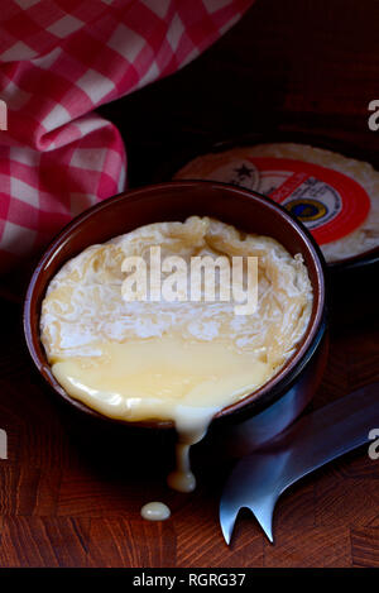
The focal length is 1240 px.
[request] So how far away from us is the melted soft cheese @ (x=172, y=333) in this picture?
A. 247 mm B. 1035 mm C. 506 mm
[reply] C. 506 mm
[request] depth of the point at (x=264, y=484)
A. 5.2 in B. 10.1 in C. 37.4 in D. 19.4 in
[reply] D. 19.4 in
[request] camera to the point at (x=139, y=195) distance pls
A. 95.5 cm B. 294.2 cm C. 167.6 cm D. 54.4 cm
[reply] D. 54.4 cm
